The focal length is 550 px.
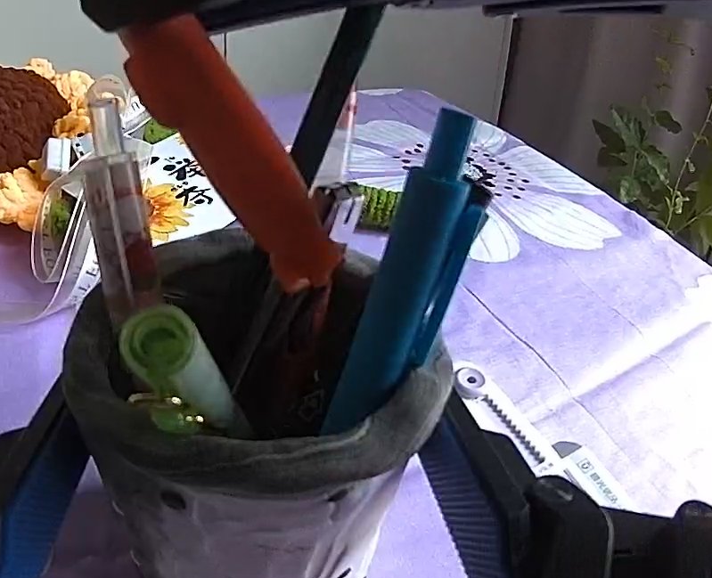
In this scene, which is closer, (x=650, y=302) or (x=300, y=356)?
(x=300, y=356)

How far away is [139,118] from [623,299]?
1.060 ft

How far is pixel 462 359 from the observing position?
24.3 centimetres

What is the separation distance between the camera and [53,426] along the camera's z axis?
8.7 cm

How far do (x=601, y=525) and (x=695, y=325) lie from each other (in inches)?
10.52

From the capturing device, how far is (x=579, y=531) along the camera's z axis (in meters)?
0.072

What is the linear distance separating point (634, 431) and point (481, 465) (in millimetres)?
164

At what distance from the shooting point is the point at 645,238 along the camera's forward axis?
1.188 feet

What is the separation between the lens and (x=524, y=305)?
283mm

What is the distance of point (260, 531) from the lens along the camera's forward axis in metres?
0.082

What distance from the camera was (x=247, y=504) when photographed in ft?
0.250

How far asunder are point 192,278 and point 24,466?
5.1 cm

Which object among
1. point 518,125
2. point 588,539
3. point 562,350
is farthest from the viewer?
point 518,125

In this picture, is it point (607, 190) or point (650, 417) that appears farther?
point (607, 190)

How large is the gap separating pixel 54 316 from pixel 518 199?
1.033ft

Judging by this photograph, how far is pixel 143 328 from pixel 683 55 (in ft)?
2.818

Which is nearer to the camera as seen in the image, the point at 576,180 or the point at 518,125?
the point at 576,180

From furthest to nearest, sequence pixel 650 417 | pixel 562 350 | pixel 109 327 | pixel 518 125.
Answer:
pixel 518 125 → pixel 562 350 → pixel 650 417 → pixel 109 327

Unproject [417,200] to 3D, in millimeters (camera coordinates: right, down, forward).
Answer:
(9, -13, 79)

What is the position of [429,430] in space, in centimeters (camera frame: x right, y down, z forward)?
(1.2, 2.3, 8.8)

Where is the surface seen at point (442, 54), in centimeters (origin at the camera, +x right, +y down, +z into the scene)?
(15.5, -38.2, 84.4)

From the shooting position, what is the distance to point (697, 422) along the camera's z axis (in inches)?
8.66

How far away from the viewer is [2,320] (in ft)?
0.715
